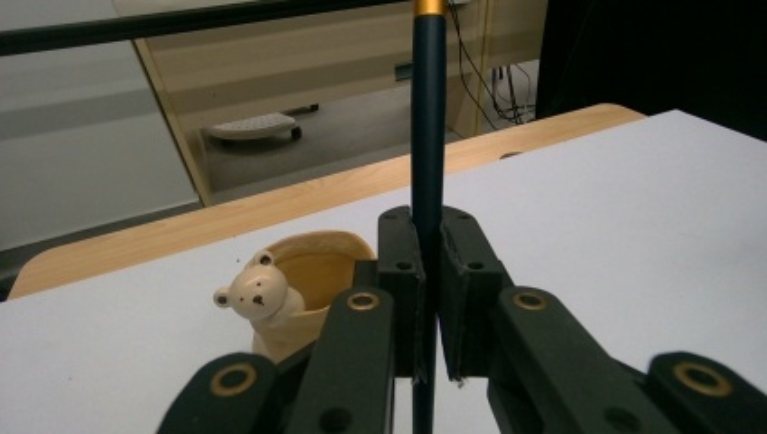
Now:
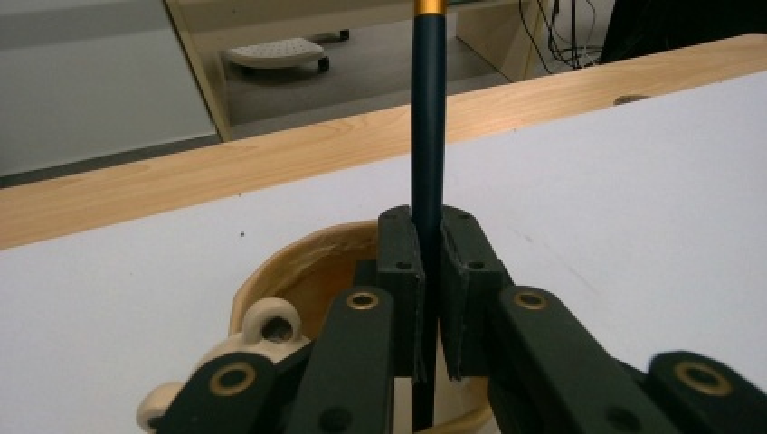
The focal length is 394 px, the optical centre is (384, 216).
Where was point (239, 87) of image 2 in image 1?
[219, 158]
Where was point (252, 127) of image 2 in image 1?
[232, 193]
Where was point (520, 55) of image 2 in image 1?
[468, 117]
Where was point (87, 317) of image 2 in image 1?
[139, 317]
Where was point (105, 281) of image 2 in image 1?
[148, 296]
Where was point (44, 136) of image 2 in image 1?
[37, 213]
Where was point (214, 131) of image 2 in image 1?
[197, 198]
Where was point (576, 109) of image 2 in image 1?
[472, 165]
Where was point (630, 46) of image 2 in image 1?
[556, 105]
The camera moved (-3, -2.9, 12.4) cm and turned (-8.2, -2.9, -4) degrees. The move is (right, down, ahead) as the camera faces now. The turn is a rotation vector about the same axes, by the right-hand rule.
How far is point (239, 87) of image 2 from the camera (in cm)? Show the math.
Same point in image 1: (219, 158)
Lens distortion: small
With the camera's turn undone = (219, 158) rotated by (8.2, 2.9, 4) degrees = (243, 90)
Shift in x = 243 - 239 = 4 px, too small to triangulate
Depth by eye ≈ 164.5 cm
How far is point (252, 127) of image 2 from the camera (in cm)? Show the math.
Same point in image 1: (232, 193)
Lens distortion: small
With the camera's turn undone = (232, 193) rotated by (8.2, 2.9, 4) degrees = (256, 127)
Shift in x = 256 - 252 = 4 px, too small to triangulate
Depth by eye ≈ 142.0 cm
